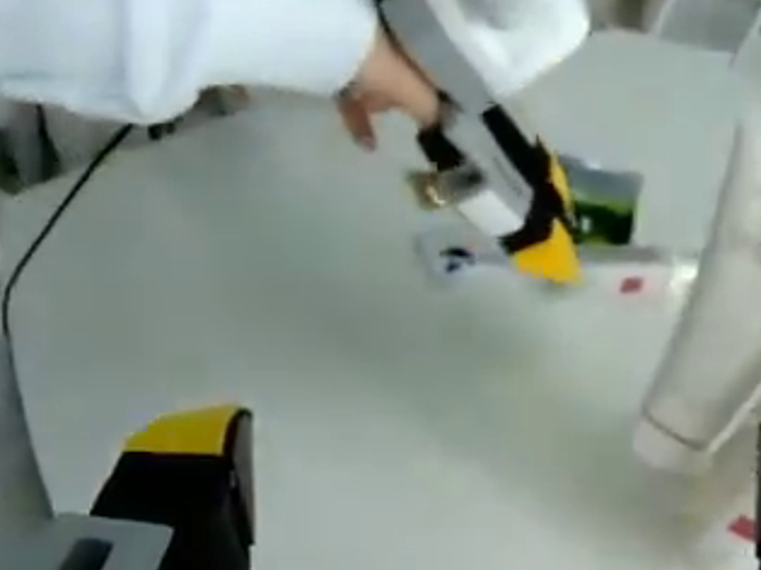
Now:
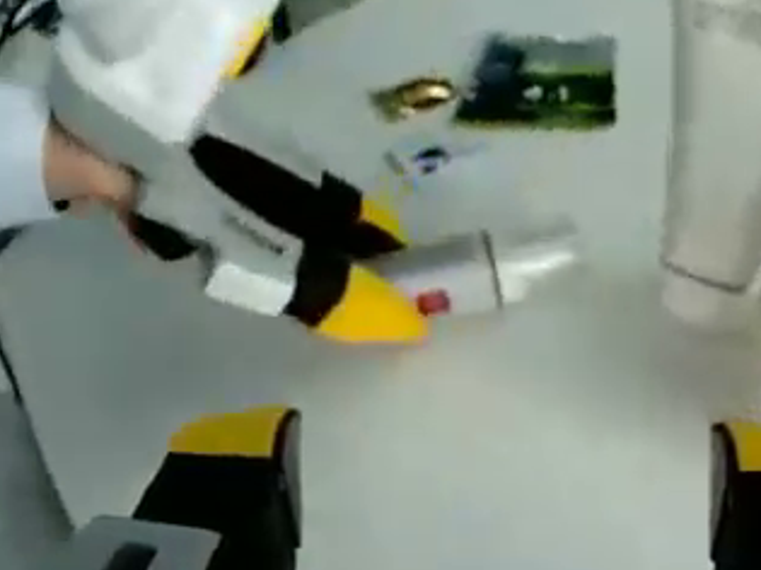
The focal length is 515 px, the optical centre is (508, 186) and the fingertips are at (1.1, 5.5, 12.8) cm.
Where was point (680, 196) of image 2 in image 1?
[672, 366]
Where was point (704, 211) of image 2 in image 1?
[688, 384]
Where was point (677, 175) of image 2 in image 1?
[675, 351]
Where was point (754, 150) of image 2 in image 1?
[743, 346]
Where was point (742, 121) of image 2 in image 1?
[740, 324]
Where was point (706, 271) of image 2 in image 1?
[677, 427]
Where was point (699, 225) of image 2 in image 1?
[681, 393]
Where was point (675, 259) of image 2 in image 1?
[654, 412]
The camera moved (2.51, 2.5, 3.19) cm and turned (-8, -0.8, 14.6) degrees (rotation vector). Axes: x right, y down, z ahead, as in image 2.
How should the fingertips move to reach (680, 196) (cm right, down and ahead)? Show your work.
Same point in image 1: (672, 366)
Lens distortion: too large to triangulate
Depth ≈ 18.2 cm
Right of the camera ≈ 6.3 cm
Down from the camera ≈ 0.4 cm
From the fingertips = (right, down, depth) − fingertips = (6.3, 0.4, 18.2) − (1.1, 5.5, 12.8) = (5.2, -5.1, 5.4) cm
Between the fingers? no
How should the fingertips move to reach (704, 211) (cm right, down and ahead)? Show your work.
Same point in image 1: (688, 384)
Lens distortion: too large to triangulate
Depth ≈ 17.6 cm
Right of the camera ≈ 7.0 cm
Down from the camera ≈ 0.9 cm
From the fingertips = (right, down, depth) − fingertips = (7.0, 0.9, 17.6) − (1.1, 5.5, 12.8) = (5.9, -4.6, 4.8) cm
Between the fingers? no
